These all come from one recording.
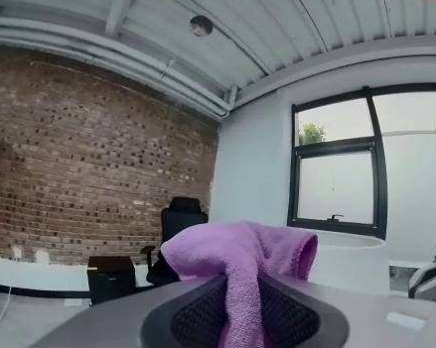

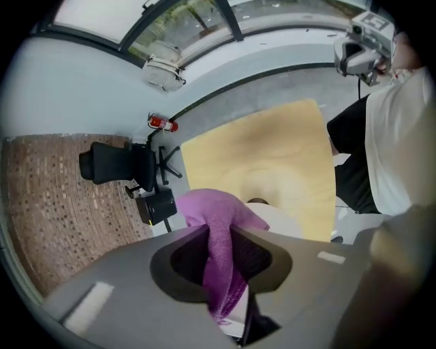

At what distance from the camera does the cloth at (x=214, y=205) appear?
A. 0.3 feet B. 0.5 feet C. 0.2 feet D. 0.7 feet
A
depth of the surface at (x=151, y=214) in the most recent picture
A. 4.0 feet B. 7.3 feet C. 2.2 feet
A
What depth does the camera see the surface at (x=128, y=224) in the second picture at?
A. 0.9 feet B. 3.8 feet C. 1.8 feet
B
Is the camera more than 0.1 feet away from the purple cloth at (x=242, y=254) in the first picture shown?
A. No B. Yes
B
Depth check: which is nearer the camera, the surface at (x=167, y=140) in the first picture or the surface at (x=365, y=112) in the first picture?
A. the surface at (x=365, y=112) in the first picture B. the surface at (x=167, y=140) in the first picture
A
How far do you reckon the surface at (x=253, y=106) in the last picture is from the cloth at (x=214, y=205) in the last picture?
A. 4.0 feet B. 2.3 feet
A
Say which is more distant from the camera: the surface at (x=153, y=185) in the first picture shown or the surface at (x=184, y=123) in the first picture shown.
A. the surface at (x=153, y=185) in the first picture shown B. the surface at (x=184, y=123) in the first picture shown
B
